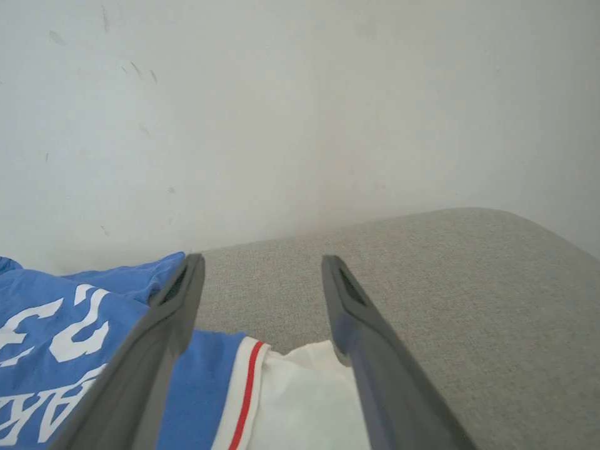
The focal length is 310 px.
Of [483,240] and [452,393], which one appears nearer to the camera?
[452,393]

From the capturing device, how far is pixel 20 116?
349 millimetres

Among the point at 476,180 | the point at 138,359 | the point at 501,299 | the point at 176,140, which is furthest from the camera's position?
the point at 476,180

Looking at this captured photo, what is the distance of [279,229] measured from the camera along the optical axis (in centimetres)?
48.5

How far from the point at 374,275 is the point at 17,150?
0.48 meters

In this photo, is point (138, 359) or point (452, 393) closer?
point (138, 359)

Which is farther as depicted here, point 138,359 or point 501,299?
point 501,299

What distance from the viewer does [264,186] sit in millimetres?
444

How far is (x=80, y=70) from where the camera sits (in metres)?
0.34

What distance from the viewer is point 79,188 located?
408 mm

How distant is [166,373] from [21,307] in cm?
30.6

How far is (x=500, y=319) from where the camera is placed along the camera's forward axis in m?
0.23

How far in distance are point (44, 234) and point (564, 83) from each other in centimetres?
77.6

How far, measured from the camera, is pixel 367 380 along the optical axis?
0.07 metres

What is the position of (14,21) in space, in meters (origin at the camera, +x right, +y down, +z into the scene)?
(-0.320, -0.231, 0.299)

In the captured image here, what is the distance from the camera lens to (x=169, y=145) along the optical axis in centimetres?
39.6

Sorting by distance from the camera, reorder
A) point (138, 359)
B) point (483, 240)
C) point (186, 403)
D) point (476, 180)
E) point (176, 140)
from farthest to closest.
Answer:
point (476, 180)
point (176, 140)
point (483, 240)
point (186, 403)
point (138, 359)

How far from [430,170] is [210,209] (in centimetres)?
32.6

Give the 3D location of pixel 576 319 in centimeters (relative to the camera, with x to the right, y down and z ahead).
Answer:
(19.3, 6.6, 23.2)

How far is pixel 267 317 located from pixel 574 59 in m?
0.51

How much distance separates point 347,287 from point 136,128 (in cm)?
39.1

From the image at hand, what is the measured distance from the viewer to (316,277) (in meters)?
0.29

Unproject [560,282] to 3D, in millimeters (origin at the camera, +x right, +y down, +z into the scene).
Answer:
(208, 46, 267)
